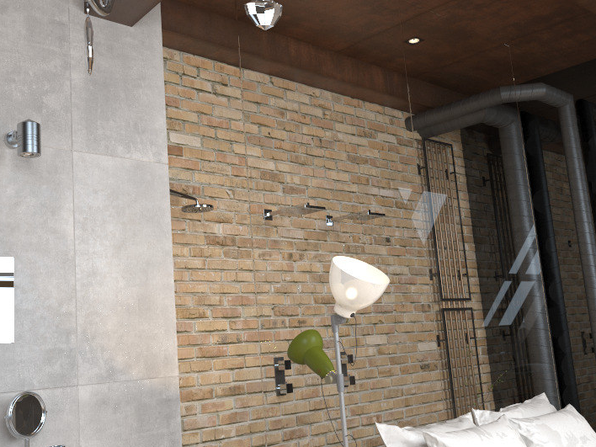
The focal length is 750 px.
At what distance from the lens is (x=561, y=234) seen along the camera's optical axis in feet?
20.9

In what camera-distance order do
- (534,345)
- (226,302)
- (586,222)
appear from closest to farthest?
1. (226,302)
2. (534,345)
3. (586,222)

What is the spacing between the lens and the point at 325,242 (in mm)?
3885

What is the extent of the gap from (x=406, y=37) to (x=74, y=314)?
271cm

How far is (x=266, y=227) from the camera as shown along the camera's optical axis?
360 centimetres

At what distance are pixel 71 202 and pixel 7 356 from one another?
2.58 ft

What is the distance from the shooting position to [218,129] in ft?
16.2

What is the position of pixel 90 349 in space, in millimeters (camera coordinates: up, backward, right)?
(-598, -3517, -984)

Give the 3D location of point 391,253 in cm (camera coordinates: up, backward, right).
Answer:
(-17, -427, 53)

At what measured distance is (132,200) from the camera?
3.83 metres

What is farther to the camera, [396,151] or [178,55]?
[178,55]

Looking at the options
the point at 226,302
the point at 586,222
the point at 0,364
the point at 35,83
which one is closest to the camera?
the point at 0,364

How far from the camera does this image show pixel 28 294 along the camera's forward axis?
3342 mm

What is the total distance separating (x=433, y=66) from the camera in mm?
4948

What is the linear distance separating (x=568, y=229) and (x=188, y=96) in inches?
136

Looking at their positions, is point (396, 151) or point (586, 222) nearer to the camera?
point (396, 151)

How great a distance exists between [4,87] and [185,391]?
78.8 inches

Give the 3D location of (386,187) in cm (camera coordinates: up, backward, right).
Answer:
(21, -435, 51)

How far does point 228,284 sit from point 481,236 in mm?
1704

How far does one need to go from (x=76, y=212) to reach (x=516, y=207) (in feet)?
10.6

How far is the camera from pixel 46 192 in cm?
349

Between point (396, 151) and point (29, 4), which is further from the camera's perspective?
point (396, 151)

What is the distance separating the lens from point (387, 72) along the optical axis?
15.0ft
